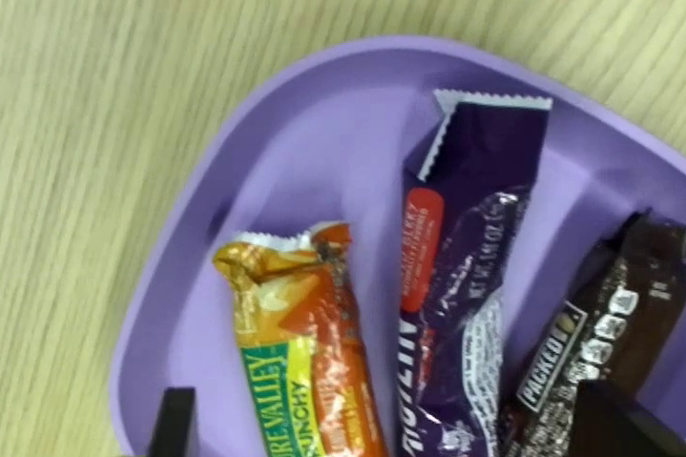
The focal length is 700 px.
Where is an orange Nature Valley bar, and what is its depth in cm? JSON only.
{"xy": [319, 408], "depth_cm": 23.1}
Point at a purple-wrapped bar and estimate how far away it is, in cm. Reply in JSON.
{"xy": [463, 312], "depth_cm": 20.8}
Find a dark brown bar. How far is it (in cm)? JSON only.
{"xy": [629, 312], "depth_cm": 20.9}
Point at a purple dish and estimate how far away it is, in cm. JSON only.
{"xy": [297, 177], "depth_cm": 22.9}
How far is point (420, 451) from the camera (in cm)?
23.0
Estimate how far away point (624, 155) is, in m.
0.204
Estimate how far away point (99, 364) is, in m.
0.264
